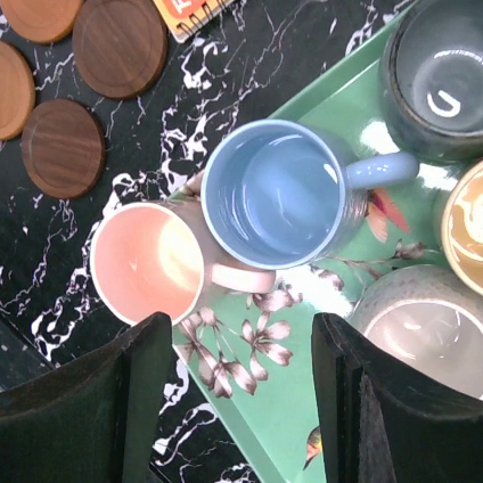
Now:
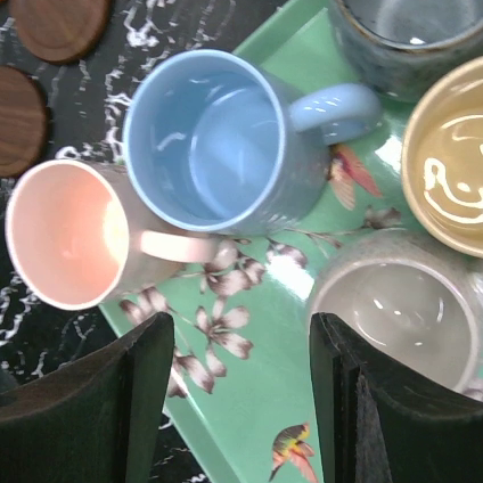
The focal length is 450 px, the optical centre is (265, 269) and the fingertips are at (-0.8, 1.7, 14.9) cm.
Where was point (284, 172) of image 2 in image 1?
[341, 222]
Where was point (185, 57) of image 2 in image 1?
[257, 124]
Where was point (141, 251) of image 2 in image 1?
[212, 281]
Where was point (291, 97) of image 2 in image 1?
[347, 160]
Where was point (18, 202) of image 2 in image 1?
[101, 236]
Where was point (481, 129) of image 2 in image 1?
out of view
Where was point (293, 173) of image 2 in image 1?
[346, 221]
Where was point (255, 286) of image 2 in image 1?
[296, 304]
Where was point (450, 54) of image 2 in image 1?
out of view
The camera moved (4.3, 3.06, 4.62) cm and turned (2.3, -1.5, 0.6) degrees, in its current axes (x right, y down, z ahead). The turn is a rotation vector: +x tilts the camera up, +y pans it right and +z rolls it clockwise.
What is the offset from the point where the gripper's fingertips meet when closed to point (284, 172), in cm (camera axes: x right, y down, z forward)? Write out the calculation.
In image 1: (341, 222)
Lens distortion: small
Corrected for the turn = (341, 222) rotated by (-2.3, 1.5, -0.6) degrees = (352, 239)
Disparity in x = 352 - 284 = 68 px
Pixels from centre = 352 - 265 = 87 px
Depth = (focal length * move right - pixels from centre * move ahead) / disparity = (450 * 4.3 - 87 * 4.62) / 68 = (1935 - 401.94) / 68 = 1533.06 / 68 = 22.5 cm
Right of the camera = (x - centre x) * depth / focal length = (284 - 265) * 22.5 / 450 = 0.9 cm
Down from the camera = (y - centre y) * depth / focal length = (172 - 269) * 22.5 / 450 = -4.8 cm
From the fingertips = (right, down, depth) - fingertips = (0.9, -4.8, 22.5) - (-0.8, 1.7, 14.9) = (1.7, -6.5, 7.6) cm
Between the fingers? no
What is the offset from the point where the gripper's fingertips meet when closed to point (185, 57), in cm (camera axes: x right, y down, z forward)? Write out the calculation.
In image 1: (257, 124)
Lens distortion: small
Corrected for the turn = (257, 124) rotated by (-2.3, 1.5, -0.6) degrees = (267, 144)
Disparity in y = 144 - 57 = 87 px
Pixels from centre = 144 - 269 = -125 px
Depth = (focal length * move down - pixels from centre * move ahead) / disparity = (450 * 3.06 - (-125) * 4.62) / 87 = (1377 - (-577.5)) / 87 = 1954.5 / 87 = 22.5 cm
Right of the camera = (x - centre x) * depth / focal length = (185 - 265) * 22.5 / 450 = -4.0 cm
Down from the camera = (y - centre y) * depth / focal length = (57 - 269) * 22.5 / 450 = -10.6 cm
From the fingertips = (right, down, depth) - fingertips = (-4.0, -10.6, 22.5) - (-0.8, 1.7, 14.9) = (-3.2, -12.3, 7.6) cm
Between the fingers? no
